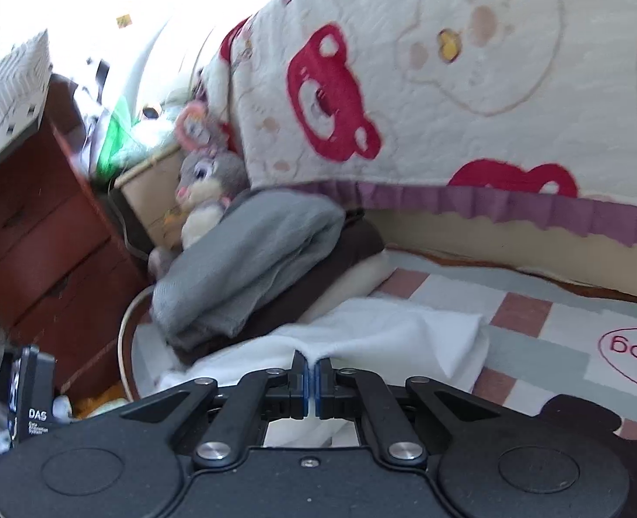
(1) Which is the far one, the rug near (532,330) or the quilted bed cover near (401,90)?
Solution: the quilted bed cover
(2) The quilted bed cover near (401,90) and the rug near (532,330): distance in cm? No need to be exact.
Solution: about 36 cm
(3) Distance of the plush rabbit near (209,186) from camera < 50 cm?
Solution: no
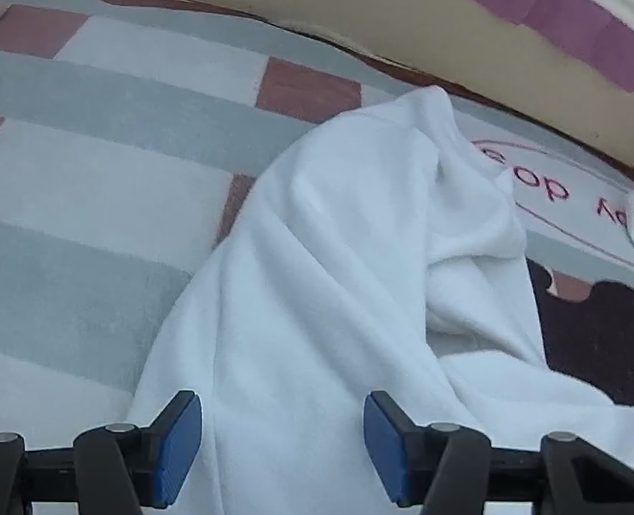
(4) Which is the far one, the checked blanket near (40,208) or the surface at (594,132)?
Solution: the surface at (594,132)
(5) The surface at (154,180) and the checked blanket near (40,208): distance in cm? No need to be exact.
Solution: about 6 cm
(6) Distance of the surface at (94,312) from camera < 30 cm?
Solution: yes
